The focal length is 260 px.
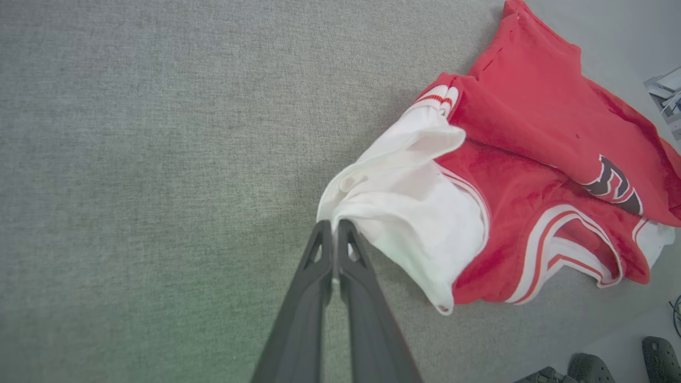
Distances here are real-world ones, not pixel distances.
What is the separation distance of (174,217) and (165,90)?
7.7 cm

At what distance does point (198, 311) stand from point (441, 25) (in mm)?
297

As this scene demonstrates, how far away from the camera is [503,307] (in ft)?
0.593

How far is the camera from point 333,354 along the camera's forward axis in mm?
142

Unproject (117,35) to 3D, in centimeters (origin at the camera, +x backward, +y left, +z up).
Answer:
(-15.0, 13.2, 9.0)

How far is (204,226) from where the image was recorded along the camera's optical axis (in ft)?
0.452

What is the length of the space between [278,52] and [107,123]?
0.112 meters

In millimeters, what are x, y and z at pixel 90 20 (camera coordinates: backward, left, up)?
(-146, 148, 98)

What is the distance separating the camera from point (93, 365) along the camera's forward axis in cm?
11.2

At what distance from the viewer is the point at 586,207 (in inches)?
8.60

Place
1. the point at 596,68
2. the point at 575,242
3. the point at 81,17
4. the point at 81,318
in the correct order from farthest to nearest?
1. the point at 596,68
2. the point at 575,242
3. the point at 81,17
4. the point at 81,318

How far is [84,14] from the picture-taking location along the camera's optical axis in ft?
0.479

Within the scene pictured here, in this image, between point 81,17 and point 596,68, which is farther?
point 596,68

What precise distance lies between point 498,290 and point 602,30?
1.724 ft

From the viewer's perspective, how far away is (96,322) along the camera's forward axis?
11.5 centimetres

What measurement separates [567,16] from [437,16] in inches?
11.40

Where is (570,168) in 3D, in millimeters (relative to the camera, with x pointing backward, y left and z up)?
(-202, -187, 13)

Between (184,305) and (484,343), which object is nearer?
(184,305)

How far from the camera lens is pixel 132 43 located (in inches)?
5.99

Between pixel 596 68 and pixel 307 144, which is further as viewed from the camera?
pixel 596 68

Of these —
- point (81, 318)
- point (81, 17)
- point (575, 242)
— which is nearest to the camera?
point (81, 318)

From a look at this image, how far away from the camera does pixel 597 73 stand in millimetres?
308

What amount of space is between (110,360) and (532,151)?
28.8cm
